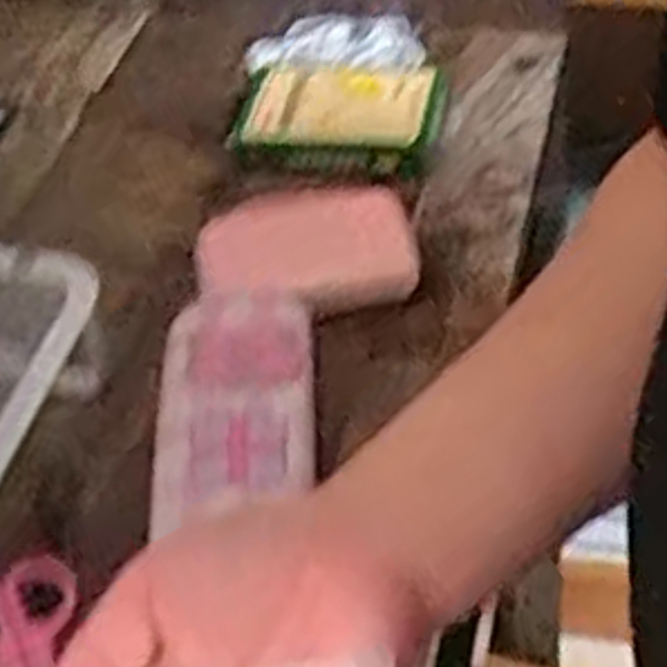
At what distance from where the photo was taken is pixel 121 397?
593 mm

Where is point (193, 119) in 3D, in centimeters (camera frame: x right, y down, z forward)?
(-7.8, -11.9, 73.7)

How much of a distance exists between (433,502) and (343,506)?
26mm

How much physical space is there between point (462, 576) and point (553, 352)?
2.99 inches

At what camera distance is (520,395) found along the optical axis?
403 mm

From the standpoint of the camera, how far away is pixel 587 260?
42.5 centimetres

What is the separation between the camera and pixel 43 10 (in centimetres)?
81.8

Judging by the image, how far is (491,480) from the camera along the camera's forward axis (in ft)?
1.277

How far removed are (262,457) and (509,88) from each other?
1.030 ft

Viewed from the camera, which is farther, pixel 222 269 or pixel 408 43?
pixel 408 43

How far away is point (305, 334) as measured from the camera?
0.570 m

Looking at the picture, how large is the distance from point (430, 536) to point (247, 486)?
13.6 cm

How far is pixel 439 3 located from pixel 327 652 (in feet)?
1.668

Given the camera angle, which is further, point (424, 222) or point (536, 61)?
point (536, 61)

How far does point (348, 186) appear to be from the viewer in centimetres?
66.2

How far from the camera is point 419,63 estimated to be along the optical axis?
73.5 cm

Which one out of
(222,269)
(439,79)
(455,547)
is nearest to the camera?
(455,547)

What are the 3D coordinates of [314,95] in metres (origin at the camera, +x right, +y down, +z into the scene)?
(-0.010, -0.127, 0.705)

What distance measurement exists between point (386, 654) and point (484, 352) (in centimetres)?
10.5

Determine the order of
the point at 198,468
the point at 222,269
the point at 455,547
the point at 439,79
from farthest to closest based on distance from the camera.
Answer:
the point at 439,79 > the point at 222,269 > the point at 198,468 > the point at 455,547

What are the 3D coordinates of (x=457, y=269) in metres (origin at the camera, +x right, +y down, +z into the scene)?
(0.059, -0.030, 0.626)

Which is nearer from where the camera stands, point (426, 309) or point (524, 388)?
point (524, 388)

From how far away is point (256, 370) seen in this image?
21.52 inches
